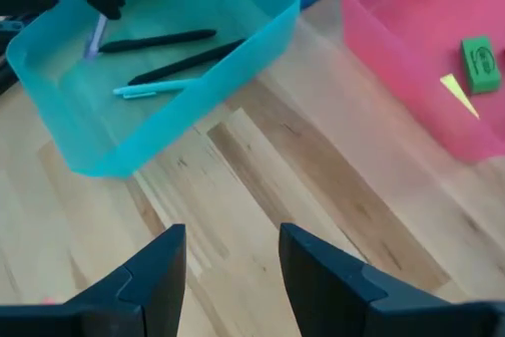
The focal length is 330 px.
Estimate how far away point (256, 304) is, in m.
0.29
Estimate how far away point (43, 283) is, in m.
0.35
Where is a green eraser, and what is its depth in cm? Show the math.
Position in the image: (478, 61)
Endpoints: (475, 37), (486, 92)
Span in pixels = √((486 − 475)² + (92 − 37)²) = 56 px
Physical span ≈ 5.0 cm
Distance = focal length × physical span ÷ span in pixels = 330 × 5.0 ÷ 56 = 29.5 cm
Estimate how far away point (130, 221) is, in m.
0.34
